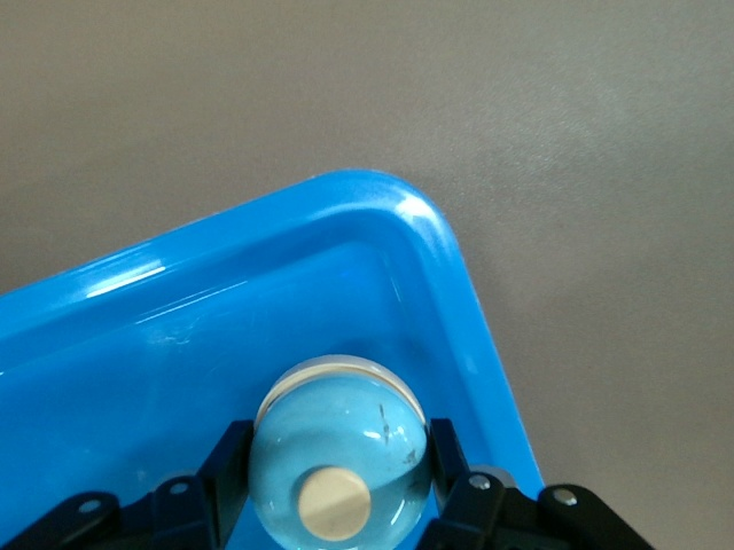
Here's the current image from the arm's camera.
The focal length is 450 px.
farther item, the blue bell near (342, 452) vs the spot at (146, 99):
the spot at (146, 99)
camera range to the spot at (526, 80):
18.3 centimeters
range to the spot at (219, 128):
18.2 centimeters
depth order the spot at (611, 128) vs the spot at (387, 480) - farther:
the spot at (611, 128)
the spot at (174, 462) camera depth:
18.5 centimeters
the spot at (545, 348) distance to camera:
18.8 centimeters
